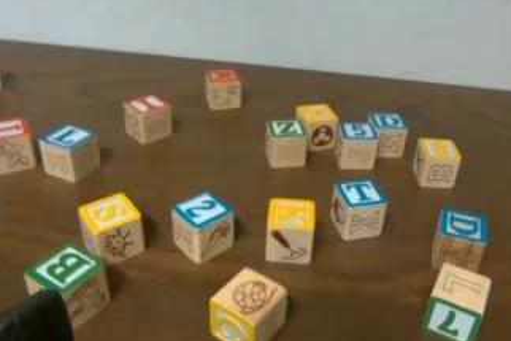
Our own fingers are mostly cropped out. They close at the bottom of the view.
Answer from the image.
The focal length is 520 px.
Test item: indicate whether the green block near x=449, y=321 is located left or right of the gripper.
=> right
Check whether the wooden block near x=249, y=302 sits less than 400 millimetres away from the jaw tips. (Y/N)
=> Y
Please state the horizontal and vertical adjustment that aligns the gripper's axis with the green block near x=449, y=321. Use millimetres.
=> right by 71 millimetres / down by 140 millimetres
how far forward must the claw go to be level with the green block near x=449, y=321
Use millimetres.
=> around 156 millimetres
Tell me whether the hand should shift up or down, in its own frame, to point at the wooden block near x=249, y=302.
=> down
